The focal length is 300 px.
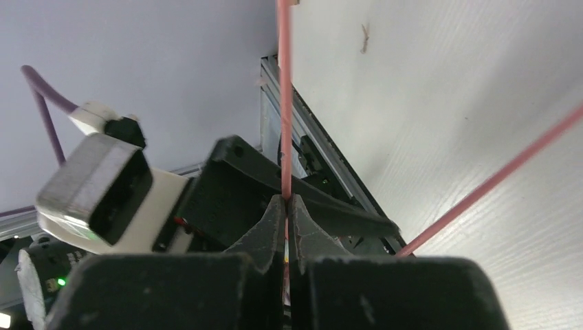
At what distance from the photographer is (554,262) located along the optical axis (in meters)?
0.20

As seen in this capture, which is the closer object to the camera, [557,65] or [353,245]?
[557,65]

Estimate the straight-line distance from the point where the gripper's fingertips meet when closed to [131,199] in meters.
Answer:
0.08

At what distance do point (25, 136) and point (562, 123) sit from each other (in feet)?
2.40

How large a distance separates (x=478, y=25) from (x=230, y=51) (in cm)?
47.7

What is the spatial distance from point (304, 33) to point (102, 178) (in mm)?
365

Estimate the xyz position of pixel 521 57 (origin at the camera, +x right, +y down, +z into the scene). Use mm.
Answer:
(143, -67, 182)

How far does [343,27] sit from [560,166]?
24.5 cm

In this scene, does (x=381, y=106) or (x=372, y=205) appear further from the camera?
(x=372, y=205)

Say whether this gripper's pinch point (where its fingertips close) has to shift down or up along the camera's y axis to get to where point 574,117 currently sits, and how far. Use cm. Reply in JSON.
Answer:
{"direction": "up", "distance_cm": 4.3}

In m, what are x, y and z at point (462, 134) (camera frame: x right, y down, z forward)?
(0.138, -0.025, 0.237)

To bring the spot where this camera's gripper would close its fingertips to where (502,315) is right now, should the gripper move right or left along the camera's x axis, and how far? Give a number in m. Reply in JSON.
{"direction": "right", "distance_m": 0.024}

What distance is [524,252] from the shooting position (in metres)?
0.22

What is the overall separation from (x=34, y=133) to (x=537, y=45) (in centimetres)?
71.1

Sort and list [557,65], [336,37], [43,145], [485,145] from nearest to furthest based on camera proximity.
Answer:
[557,65] → [485,145] → [336,37] → [43,145]

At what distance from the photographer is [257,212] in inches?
7.65

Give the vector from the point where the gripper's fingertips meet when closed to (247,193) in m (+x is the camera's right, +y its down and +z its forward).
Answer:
(-0.026, 0.001, 0.042)

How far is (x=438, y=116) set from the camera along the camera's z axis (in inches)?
9.92

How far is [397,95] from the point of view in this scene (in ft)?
0.95

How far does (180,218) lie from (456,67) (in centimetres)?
22.2

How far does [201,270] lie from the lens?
0.03 meters

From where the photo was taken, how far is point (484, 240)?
24.7 cm

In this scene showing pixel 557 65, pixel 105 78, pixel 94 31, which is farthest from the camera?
pixel 105 78

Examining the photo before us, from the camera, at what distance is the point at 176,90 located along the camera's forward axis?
1.965ft

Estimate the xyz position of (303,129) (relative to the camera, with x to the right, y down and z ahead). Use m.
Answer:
(0.024, -0.064, 0.526)

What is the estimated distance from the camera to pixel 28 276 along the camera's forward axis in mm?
175

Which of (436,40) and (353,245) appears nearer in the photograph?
(436,40)
